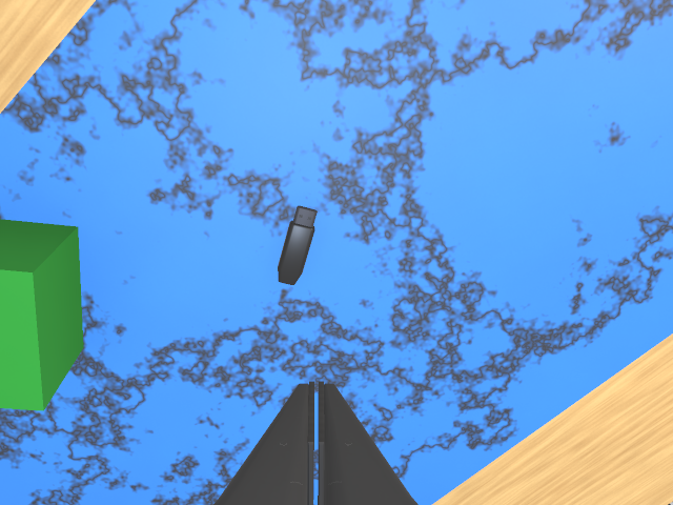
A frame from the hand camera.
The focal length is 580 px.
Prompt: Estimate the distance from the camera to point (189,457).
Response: around 27.8 cm

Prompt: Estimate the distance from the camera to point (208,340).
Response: around 25.4 cm

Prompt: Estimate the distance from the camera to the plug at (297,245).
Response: around 23.3 cm

